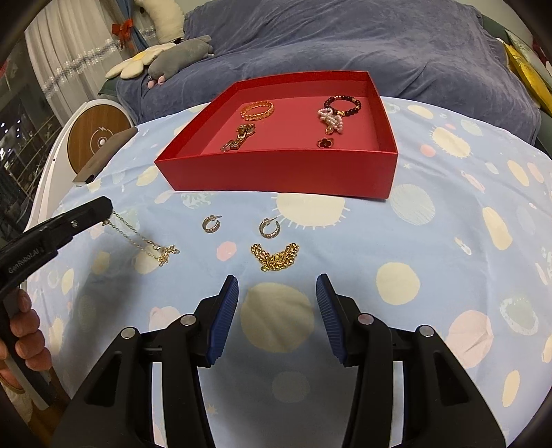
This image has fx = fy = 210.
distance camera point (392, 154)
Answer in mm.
roughly 128 millimeters
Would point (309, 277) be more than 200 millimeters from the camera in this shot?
no
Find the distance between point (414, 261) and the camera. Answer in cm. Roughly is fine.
roughly 13 centimeters
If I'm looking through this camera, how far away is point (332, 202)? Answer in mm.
roughly 179 millimeters
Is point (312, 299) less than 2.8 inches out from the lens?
no
